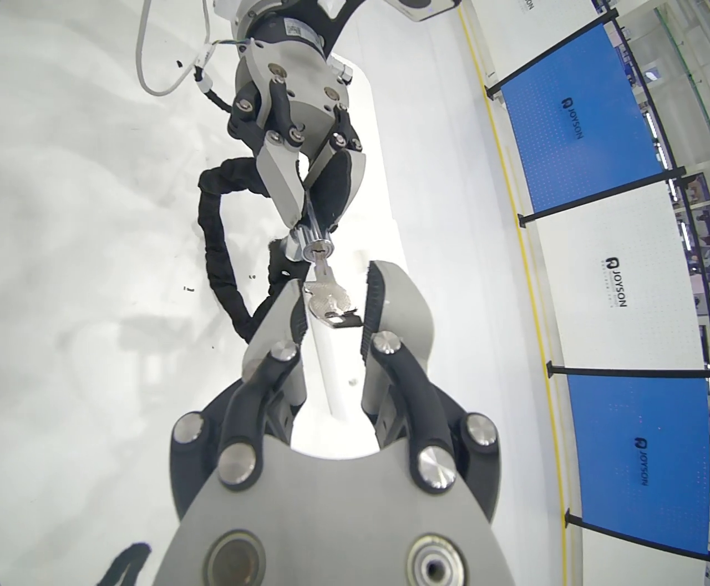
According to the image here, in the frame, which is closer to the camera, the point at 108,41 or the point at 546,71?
the point at 108,41

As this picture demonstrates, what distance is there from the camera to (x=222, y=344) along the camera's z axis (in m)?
0.34

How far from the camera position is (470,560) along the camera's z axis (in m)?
0.04

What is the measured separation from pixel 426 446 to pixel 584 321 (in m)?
3.25

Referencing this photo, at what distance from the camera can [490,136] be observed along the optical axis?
2.59 meters

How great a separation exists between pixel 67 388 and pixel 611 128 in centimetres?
353.7

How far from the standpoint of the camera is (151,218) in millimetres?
316

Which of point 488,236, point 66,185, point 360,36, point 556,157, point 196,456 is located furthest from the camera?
point 556,157

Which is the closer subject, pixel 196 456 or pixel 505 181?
pixel 196 456

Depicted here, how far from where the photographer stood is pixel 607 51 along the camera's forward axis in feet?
6.61

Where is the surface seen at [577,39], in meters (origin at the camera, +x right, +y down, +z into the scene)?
(2.207, -2.298, 2.164)

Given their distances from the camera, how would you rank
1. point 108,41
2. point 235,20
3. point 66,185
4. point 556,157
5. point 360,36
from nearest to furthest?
point 235,20 → point 66,185 → point 108,41 → point 360,36 → point 556,157

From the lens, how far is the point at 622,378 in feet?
6.89

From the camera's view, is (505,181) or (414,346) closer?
(414,346)

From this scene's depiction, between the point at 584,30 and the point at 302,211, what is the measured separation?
3.78m

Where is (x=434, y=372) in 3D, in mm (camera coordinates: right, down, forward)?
(501, 508, 1472)

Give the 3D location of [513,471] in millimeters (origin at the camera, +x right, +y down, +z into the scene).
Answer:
(1232, 1380, 1804)

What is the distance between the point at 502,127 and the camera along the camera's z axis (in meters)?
2.79

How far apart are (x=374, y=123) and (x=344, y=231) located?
1.005 feet

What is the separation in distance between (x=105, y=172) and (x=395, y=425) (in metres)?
0.40

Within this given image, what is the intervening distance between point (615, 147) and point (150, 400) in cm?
342.2

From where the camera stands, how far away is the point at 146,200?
0.32 m

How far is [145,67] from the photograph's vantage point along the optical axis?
1.082ft
